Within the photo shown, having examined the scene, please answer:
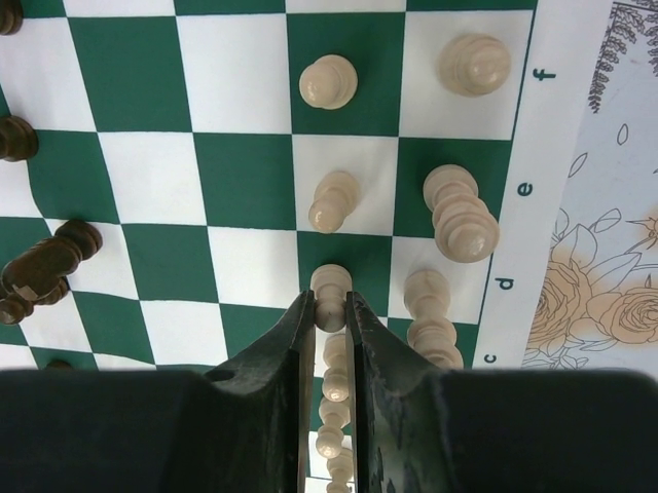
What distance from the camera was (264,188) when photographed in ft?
0.50

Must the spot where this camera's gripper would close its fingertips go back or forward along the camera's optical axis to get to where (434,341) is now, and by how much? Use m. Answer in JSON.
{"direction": "back", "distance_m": 0.027}

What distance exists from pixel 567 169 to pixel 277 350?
0.11 meters

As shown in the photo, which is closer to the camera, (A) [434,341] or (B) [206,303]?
(A) [434,341]

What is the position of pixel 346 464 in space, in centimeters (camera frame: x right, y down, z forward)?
(0.7, 10.8, 20.2)

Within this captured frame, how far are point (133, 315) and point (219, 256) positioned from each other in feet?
0.19

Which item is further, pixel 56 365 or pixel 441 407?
pixel 56 365

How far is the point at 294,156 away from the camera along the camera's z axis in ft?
0.47

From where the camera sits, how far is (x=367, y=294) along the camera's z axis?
0.17 meters

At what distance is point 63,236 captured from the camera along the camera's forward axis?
0.16 meters

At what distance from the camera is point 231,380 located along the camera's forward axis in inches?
2.81

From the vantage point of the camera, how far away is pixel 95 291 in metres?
0.18

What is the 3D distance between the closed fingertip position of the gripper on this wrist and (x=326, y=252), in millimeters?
22

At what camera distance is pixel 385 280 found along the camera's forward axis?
0.16 metres

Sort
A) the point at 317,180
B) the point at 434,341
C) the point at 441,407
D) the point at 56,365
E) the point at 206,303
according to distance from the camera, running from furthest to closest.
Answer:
the point at 56,365
the point at 206,303
the point at 317,180
the point at 434,341
the point at 441,407

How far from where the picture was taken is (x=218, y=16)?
128 mm

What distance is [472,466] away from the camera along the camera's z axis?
2.9 cm

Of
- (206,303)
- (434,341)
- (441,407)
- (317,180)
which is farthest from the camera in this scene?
(206,303)

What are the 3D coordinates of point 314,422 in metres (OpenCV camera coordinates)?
(-0.010, 0.087, 0.203)

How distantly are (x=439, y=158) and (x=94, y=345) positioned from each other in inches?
7.37

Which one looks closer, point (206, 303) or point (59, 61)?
point (59, 61)

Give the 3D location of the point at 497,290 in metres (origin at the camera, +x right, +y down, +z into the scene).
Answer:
(0.064, 0.015, 0.156)

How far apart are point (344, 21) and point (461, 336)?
126mm

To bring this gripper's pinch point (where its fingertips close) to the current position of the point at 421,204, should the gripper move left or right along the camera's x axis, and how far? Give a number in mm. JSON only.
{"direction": "right", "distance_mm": 34}

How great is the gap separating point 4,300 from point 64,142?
0.07m

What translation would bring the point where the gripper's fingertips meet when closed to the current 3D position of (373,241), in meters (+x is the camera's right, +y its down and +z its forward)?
(0.017, -0.023, 0.006)

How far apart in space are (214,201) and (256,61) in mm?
54
